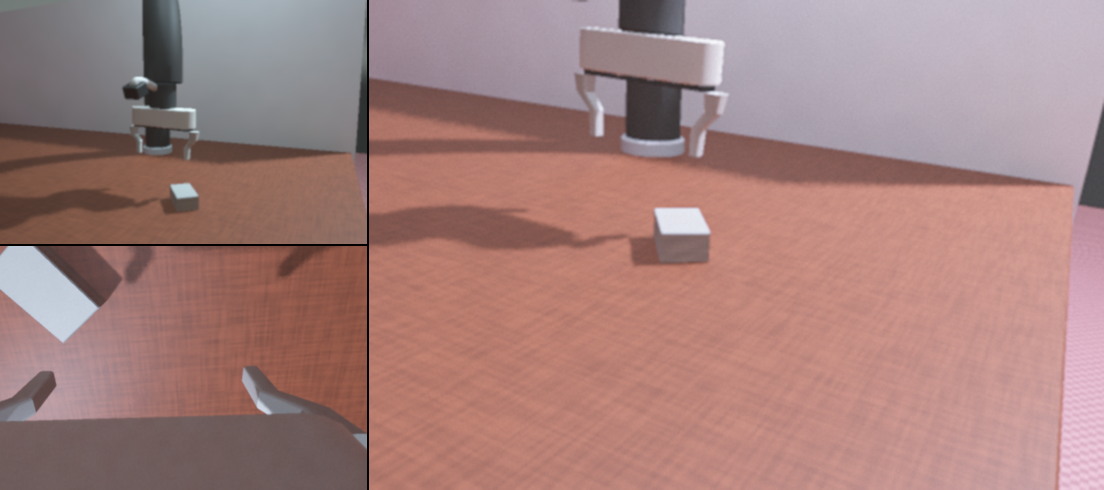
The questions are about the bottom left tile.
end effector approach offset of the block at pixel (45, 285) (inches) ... 1.9
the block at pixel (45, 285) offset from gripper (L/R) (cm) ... 7.1 to the left
